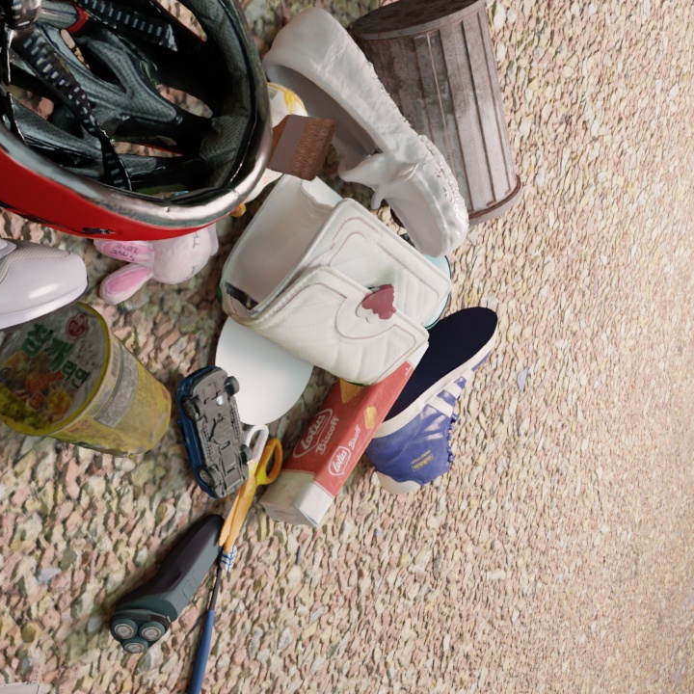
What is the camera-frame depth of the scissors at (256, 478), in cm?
81.3
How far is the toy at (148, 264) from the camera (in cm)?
68.3
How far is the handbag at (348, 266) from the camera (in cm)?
78.2
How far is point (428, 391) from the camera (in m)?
0.94
